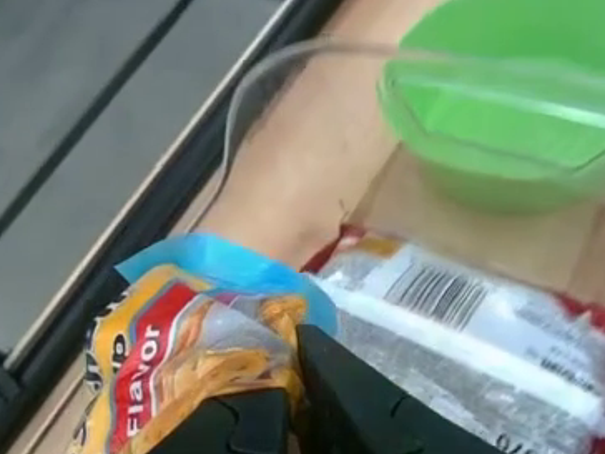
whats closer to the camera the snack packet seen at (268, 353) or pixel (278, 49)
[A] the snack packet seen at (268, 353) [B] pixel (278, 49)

A

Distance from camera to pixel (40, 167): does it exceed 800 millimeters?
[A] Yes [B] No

A

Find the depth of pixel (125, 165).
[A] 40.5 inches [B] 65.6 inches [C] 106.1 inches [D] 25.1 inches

B

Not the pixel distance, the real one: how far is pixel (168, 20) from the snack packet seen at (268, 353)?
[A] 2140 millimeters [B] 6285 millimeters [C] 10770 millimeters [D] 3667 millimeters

A

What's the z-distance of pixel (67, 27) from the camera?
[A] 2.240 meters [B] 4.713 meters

A

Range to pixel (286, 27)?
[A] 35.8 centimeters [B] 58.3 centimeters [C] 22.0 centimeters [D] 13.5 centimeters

A

